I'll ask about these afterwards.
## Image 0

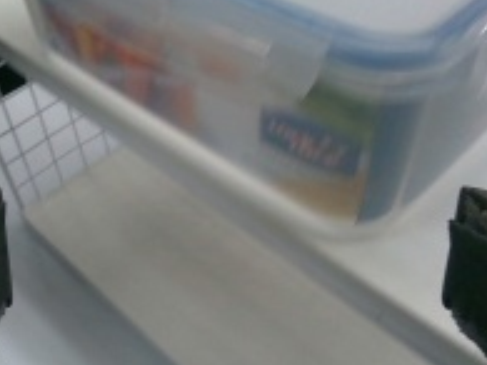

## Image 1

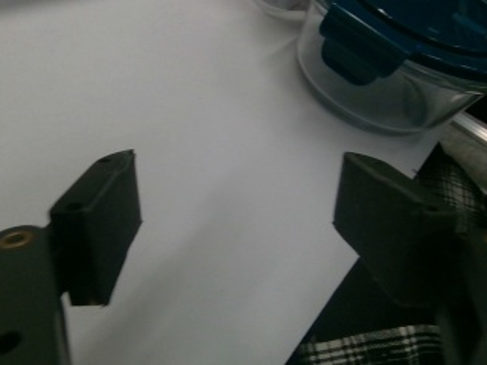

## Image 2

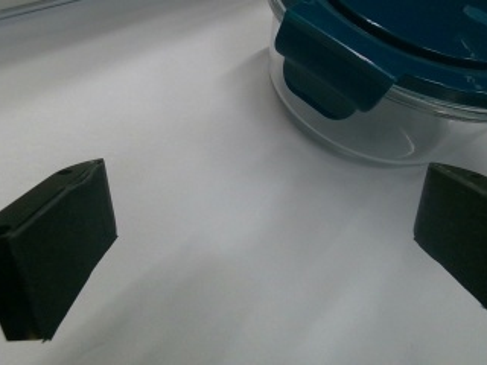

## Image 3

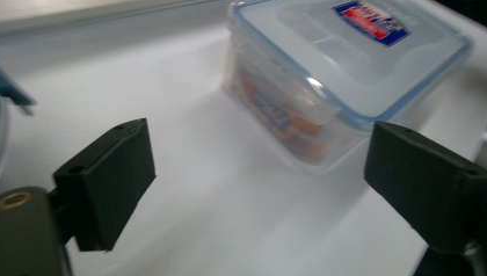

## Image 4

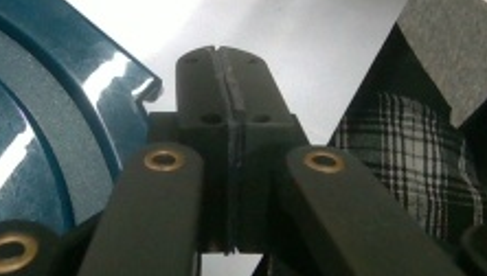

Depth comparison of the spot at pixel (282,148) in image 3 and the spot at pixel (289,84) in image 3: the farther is the spot at pixel (282,148) in image 3.
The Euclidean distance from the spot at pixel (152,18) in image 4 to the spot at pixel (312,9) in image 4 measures 7.1 centimeters.
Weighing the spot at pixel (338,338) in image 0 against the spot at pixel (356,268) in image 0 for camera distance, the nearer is the spot at pixel (356,268) in image 0.
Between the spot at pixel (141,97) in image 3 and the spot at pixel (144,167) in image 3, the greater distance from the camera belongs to the spot at pixel (141,97) in image 3.
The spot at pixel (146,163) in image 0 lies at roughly 46.8 centimeters from the camera.
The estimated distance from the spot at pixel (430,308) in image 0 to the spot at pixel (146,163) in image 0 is 35.1 centimeters.
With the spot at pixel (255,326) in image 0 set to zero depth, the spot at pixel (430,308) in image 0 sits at -20.8 centimeters.
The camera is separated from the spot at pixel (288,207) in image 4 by 7.7 centimeters.
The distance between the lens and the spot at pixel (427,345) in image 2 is 13.1 centimeters.
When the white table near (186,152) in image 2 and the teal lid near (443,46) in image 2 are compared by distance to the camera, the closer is the teal lid.
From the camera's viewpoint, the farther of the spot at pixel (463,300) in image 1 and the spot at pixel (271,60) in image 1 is the spot at pixel (271,60) in image 1.
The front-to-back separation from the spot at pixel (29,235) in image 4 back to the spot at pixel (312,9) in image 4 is 15.0 centimeters.
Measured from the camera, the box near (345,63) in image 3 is 15.4 centimeters away.
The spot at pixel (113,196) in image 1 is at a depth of 8.5 centimeters.
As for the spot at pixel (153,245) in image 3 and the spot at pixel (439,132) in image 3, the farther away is the spot at pixel (439,132) in image 3.
